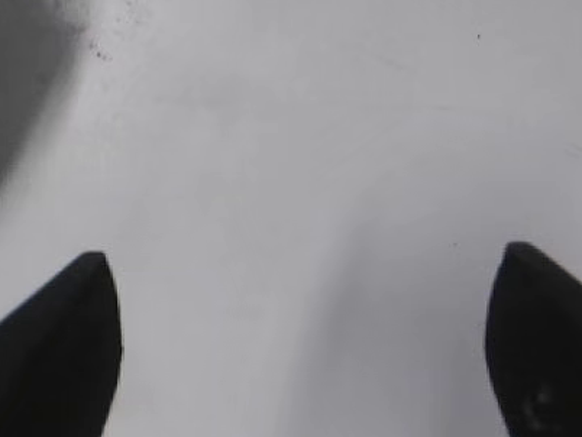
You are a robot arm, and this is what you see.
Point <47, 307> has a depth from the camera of 10.0 cm.
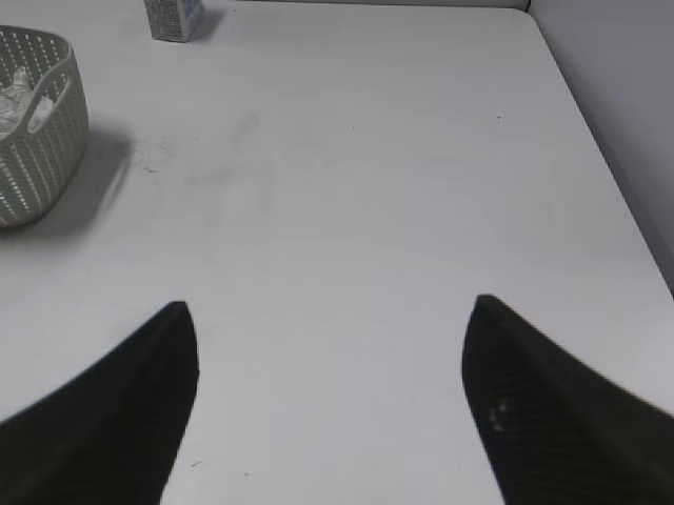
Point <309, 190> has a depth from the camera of 43.2 cm.
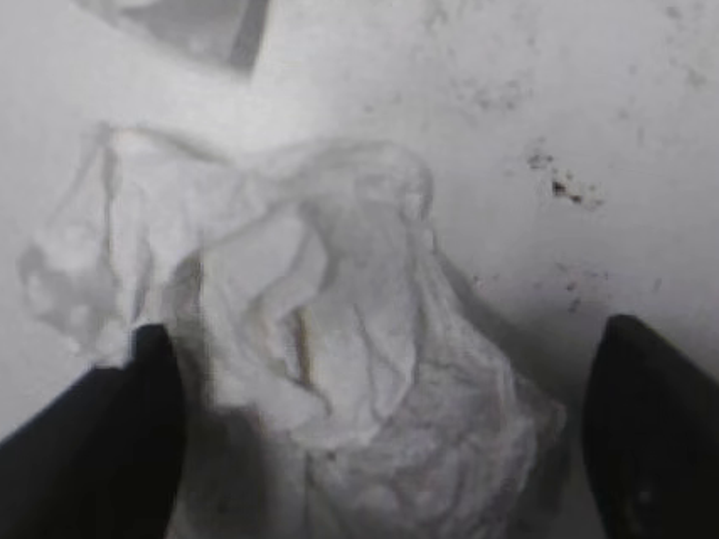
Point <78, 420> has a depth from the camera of 9.3 cm.
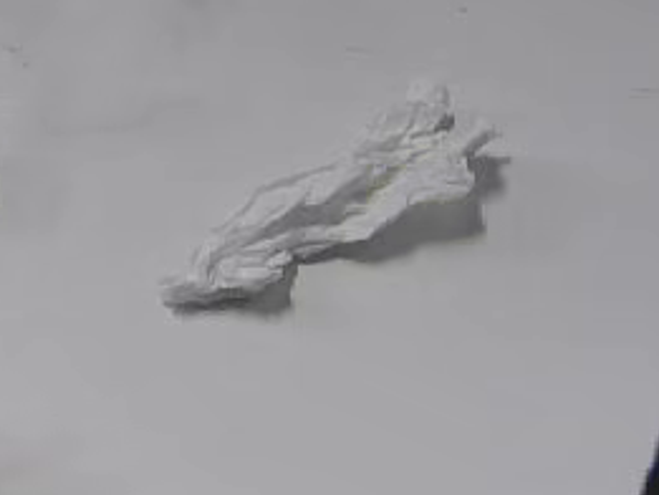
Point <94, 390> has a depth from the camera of 36.8 cm.
